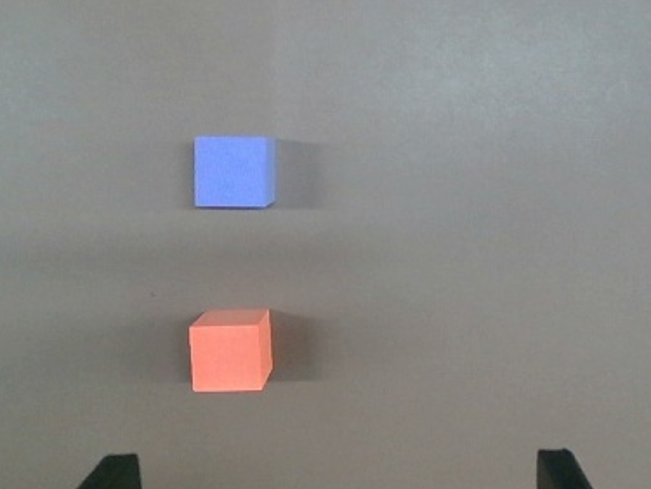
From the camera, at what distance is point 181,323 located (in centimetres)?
66.9

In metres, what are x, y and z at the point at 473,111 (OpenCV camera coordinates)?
(0.137, -0.124, 0.612)

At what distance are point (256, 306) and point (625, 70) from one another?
413 mm

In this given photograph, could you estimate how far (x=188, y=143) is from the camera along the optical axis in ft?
2.102

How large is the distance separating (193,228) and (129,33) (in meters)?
0.189

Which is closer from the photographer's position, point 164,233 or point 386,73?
point 386,73

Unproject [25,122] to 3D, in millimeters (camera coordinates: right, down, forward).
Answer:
(-281, -116, 651)

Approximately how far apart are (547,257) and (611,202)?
80 mm

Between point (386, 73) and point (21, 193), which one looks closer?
point (386, 73)

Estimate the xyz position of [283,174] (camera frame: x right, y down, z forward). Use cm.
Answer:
(-3.8, -6.6, 63.7)

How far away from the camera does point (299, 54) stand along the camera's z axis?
2.028 ft

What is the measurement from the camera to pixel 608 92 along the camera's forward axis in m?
0.597

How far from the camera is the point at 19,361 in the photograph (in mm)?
689

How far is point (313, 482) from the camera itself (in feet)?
2.244

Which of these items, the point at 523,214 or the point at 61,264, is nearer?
the point at 523,214

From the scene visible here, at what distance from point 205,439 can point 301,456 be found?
0.096 meters

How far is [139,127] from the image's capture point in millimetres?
642

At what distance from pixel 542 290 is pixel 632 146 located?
160 millimetres

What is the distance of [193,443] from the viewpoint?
68.8 cm

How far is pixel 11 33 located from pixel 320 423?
47.1cm

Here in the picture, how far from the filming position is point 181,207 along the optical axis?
0.651 metres
